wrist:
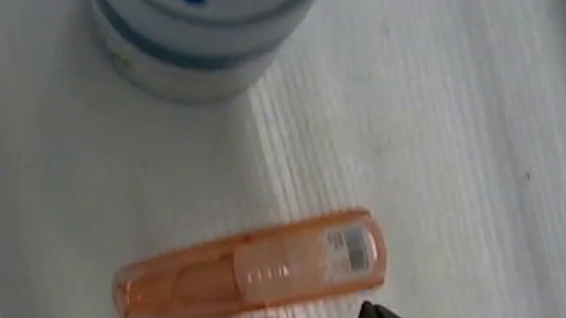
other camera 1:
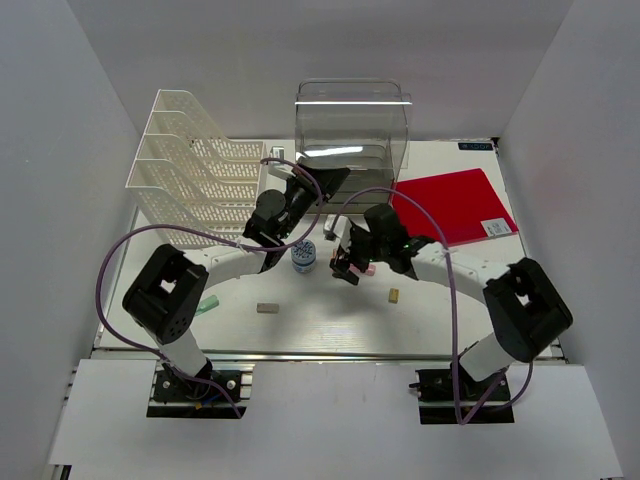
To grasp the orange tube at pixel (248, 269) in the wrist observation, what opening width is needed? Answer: 1.0 inches.
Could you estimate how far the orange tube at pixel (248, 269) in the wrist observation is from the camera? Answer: 8.4 inches.
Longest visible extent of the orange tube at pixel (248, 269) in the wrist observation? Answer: 3.4 inches.
